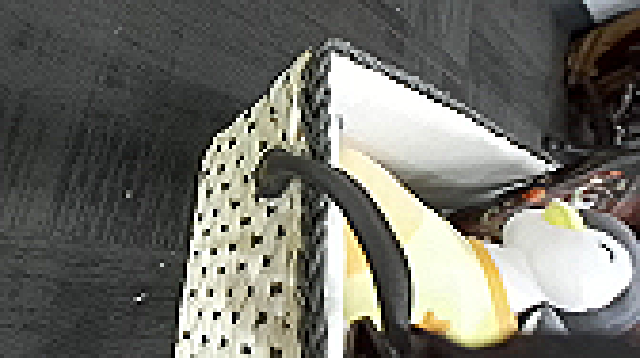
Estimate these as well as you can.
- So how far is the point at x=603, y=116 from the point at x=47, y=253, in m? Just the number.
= 1.952
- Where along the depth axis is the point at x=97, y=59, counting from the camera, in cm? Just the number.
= 45.2
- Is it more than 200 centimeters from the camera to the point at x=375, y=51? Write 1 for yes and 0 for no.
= 0
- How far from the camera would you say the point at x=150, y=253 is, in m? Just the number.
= 0.488
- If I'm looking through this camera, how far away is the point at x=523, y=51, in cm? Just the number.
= 128.5
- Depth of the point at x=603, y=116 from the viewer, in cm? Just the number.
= 147.9
